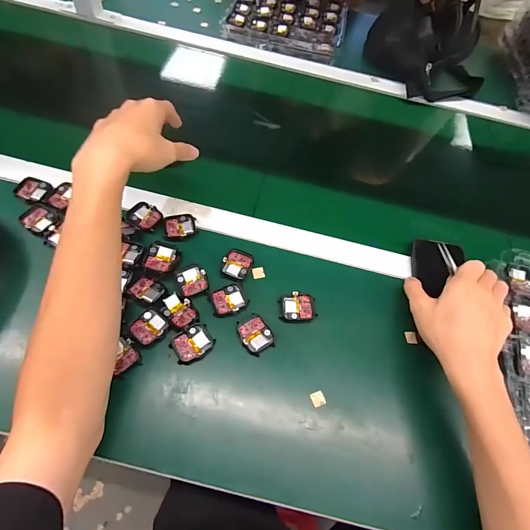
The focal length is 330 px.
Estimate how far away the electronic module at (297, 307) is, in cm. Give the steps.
Endpoints: (279, 307), (315, 307)
True span ≈ 4.5 cm
Apparent span = 315 - 279 = 36 px
Depth = focal length * true span / apparent span = 330 * 4.5 / 36 = 41.2 cm
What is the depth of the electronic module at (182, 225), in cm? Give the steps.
Endpoints: (164, 227), (196, 227)
True span ≈ 4.5 cm
Apparent span = 196 - 164 = 32 px
Depth = focal length * true span / apparent span = 330 * 4.5 / 32 = 46.4 cm
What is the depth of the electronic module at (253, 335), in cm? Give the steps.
Endpoints: (239, 322), (260, 354)
True span ≈ 4.7 cm
Apparent span = sqrt((260 - 239)^2 + (354 - 322)^2) = 38 px
Depth = focal length * true span / apparent span = 330 * 4.7 / 38 = 40.8 cm
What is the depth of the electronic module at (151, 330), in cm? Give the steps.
Endpoints: (162, 314), (135, 341)
True span ≈ 4.5 cm
Apparent span = sqrt((162 - 135)^2 + (341 - 314)^2) = 38 px
Depth = focal length * true span / apparent span = 330 * 4.5 / 38 = 39.1 cm
